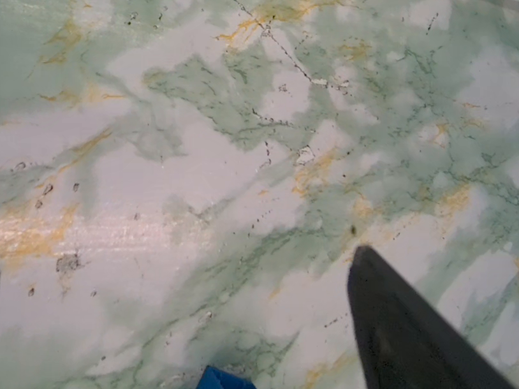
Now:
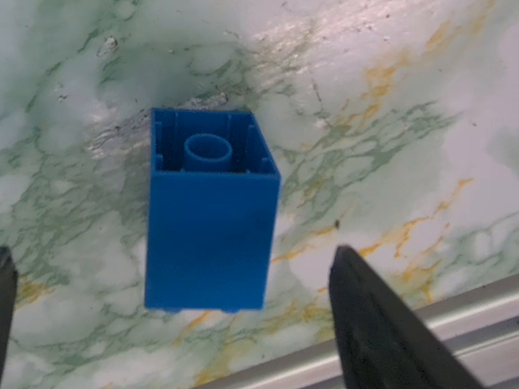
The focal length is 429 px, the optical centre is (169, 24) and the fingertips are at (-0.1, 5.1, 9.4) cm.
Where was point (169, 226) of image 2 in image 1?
out of view
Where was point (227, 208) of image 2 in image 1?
out of view
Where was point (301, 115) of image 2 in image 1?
out of view
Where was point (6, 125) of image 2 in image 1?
[126, 353]
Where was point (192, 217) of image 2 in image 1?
out of view
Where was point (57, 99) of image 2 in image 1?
[163, 344]
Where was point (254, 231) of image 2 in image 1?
out of view
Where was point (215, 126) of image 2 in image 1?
out of view
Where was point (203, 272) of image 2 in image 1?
out of view
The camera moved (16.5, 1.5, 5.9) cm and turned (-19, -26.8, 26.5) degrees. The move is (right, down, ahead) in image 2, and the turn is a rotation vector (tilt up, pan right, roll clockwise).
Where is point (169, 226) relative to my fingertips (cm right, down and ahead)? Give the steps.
Match in image 1: out of view, so can't triangulate
Depth: about 10.5 cm
Right of the camera: about 0.0 cm
Down from the camera: about 4.6 cm
From the fingertips = (right, down, depth) - fingertips = (0.0, 4.6, 10.5) - (-0.1, 5.1, 9.4) = (0.1, -0.5, 1.1) cm
If I closed now, would that point be between the fingertips? maybe
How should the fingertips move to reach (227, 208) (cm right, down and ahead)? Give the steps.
Match in image 1: out of view, so can't triangulate
Depth: about 10.4 cm
Right of the camera: about 1.4 cm
Down from the camera: about 4.2 cm
From the fingertips = (right, down, depth) - fingertips = (1.4, 4.2, 10.4) - (-0.1, 5.1, 9.4) = (1.5, -0.9, 1.0) cm
If I closed now, would that point be between the fingertips? maybe
